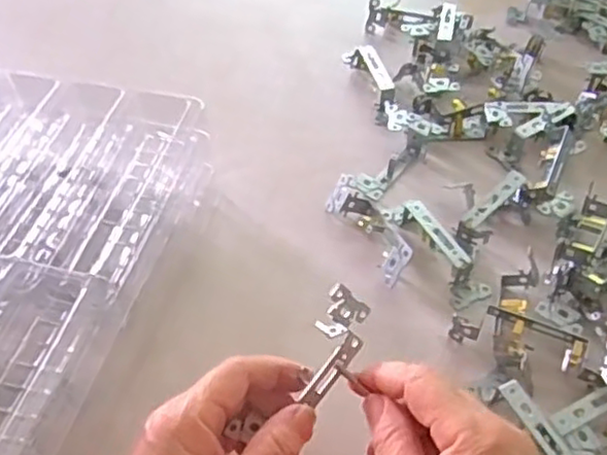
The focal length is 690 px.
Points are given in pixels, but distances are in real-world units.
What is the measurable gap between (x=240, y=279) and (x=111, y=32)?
0.340 metres

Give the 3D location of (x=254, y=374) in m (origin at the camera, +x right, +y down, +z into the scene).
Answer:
(-0.027, 0.080, 0.378)

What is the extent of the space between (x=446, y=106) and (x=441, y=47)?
0.312ft

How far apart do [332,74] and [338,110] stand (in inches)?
2.09

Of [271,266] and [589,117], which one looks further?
[589,117]

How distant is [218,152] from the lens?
0.599 metres

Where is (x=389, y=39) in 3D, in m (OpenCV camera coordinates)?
(0.089, -0.196, 0.720)

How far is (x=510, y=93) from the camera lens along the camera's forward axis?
0.629 m

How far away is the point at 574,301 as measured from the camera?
18.74 inches

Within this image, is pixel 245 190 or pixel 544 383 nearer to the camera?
pixel 544 383

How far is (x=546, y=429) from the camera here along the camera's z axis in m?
0.412

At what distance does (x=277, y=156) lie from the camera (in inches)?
23.67

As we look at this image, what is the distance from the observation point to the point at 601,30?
684 mm

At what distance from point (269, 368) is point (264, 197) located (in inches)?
8.30

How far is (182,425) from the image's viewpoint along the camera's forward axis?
345 mm

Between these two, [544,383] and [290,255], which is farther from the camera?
[290,255]

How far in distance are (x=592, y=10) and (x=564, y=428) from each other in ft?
1.611

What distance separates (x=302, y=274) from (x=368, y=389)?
161mm

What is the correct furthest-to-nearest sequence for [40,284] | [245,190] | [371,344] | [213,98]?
[213,98] > [245,190] > [371,344] > [40,284]

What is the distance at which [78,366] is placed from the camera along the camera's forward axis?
40.1 centimetres

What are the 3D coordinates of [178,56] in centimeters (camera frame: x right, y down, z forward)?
(-12.2, -16.9, 68.5)

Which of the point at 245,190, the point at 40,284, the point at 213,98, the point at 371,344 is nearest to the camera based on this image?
the point at 40,284

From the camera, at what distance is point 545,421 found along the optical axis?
414 mm
